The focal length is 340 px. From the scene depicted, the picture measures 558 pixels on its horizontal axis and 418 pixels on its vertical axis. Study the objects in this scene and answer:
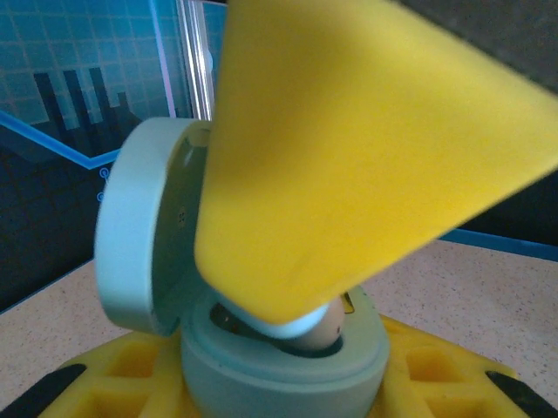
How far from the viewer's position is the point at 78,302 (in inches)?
18.81

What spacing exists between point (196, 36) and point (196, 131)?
725mm

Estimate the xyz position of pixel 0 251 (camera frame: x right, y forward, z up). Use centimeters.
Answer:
(-39.6, 47.7, -6.1)

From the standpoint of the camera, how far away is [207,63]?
71.3 centimetres

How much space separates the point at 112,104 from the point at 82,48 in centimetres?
9.5

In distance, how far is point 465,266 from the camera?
0.499m

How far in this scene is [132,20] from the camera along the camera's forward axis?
0.592 metres

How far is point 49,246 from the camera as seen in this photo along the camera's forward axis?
0.535 m

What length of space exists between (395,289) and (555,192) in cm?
30.3

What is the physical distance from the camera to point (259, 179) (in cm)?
3.3

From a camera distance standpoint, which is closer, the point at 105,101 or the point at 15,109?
the point at 15,109

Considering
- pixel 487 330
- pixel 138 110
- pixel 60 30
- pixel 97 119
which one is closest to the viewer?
pixel 487 330

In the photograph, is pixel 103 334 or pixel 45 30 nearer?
pixel 103 334

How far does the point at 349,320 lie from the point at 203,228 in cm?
3.7

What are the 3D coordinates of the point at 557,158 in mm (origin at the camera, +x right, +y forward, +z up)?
(22, 27, 4)

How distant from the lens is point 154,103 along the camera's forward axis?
0.664 m

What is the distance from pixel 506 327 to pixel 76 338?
52.0cm

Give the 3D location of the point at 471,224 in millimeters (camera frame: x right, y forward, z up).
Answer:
(342, 598, -28)

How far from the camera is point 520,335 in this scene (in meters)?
0.381

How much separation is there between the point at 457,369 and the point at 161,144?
0.204 feet

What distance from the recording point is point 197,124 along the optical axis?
61mm

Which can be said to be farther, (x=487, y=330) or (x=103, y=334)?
(x=103, y=334)

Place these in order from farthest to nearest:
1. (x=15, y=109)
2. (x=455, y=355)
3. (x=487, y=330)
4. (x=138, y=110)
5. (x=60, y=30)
(x=138, y=110), (x=60, y=30), (x=15, y=109), (x=487, y=330), (x=455, y=355)
